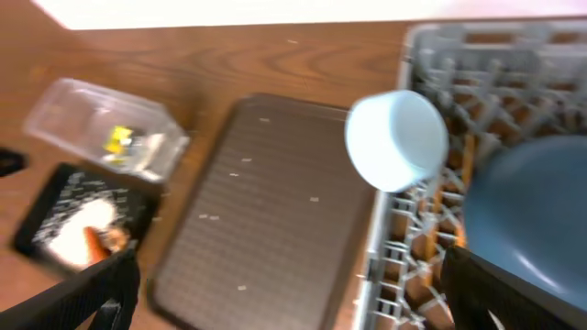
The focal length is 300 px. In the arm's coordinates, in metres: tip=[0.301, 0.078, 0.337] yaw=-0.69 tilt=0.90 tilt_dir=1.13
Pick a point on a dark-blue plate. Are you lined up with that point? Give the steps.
Dark-blue plate: at (531, 211)
Where the gripper would land if lowered vertically: (360, 291)
Error right in the image ≈ 0.167 m
Error up in the image ≈ 0.069 m
Image right, in the arm's axes = (cos(yaw), sin(yaw)) = (cos(-0.69), sin(-0.69)) = (0.771, -0.637)
Image up, in the arm's axes = (-sin(yaw), cos(yaw)) = (0.637, 0.771)
Move = error right * image right + error up * image up = 0.167 * (0.771, -0.637) + 0.069 * (0.637, 0.771) = (0.173, -0.053) m
New position = tip + move = (0.301, 0.078) + (0.173, -0.053) = (0.474, 0.025) m
Length of the move = sqrt(0.173^2 + (-0.053)^2) = 0.181 m
Lined up (within 0.02 m)? 0.181 >= 0.02, so no
